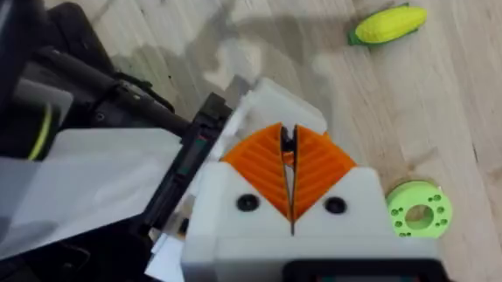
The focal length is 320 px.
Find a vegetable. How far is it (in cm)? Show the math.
Location: (390, 24)
Endpoints: (347, 38), (426, 12)
Size in pixels = √((426 − 347)² + (38 − 12)²) = 83 px
Actual size ≈ 9.1 cm
Distance from the camera = focal length × actual size / size in pixels = 320 × 9.1 / 83 = 35.1 cm
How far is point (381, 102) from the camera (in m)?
0.402
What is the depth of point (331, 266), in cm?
9.4
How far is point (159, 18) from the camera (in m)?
0.366
